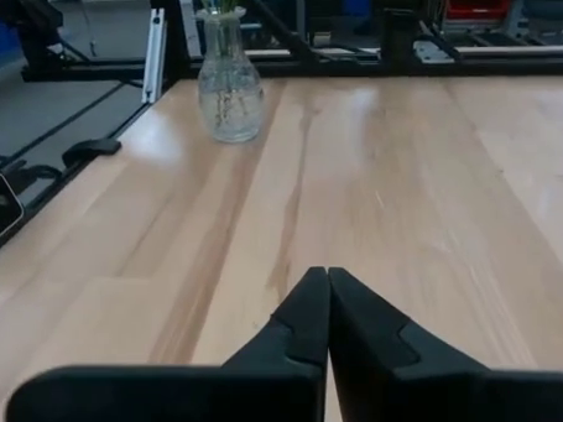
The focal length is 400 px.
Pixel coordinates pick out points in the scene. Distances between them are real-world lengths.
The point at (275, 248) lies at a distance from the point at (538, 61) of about 562 mm.
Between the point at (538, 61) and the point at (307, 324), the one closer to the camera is the point at (307, 324).
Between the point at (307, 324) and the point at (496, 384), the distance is 39 mm.
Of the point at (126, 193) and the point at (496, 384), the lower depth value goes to the point at (496, 384).
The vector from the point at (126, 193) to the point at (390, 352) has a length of 358 mm.
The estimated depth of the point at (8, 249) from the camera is 319 mm.
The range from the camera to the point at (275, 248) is 302 mm.
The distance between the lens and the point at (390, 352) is 62 mm.
